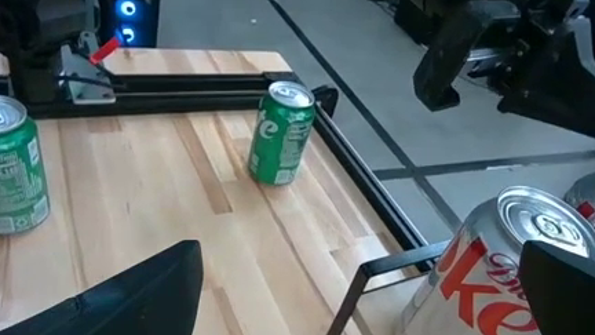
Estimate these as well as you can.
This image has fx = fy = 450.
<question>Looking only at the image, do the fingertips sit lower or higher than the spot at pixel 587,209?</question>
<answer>The fingertips are lower in the image.</answer>
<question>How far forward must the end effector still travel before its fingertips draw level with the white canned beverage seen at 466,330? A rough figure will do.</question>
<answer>Around 9 centimetres forward.</answer>
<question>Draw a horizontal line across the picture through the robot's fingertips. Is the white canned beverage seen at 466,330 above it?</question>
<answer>No.</answer>
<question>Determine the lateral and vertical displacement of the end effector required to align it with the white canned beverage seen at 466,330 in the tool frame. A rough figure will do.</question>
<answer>Go 6 centimetres to the right and 9 centimetres down.</answer>
